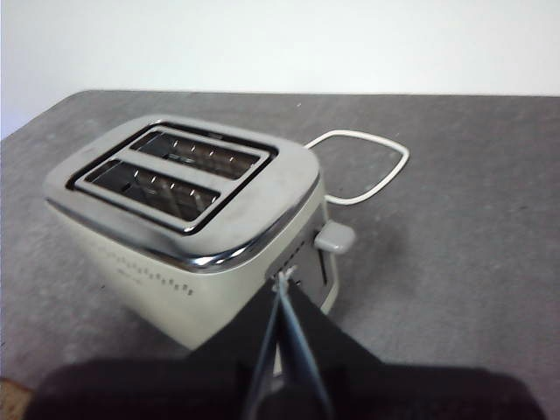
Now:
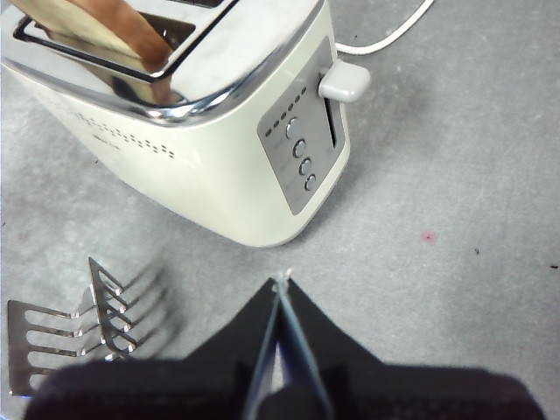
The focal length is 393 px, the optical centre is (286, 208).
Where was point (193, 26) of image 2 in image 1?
[218, 193]
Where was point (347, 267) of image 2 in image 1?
hidden
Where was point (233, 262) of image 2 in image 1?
hidden
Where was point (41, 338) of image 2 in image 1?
out of view
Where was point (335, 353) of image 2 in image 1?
on the gripper
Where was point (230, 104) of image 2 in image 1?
[245, 257]
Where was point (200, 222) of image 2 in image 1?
hidden
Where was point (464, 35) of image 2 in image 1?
[430, 194]
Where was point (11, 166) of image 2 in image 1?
[19, 287]
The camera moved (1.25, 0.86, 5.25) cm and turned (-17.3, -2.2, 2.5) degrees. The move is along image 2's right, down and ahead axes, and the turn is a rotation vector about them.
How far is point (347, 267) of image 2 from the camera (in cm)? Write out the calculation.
In image 1: hidden, so can't triangulate
Estimated depth ≈ 33.4 cm
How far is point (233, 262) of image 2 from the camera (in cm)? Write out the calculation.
In image 1: hidden, so can't triangulate
Estimated depth ≈ 36.2 cm
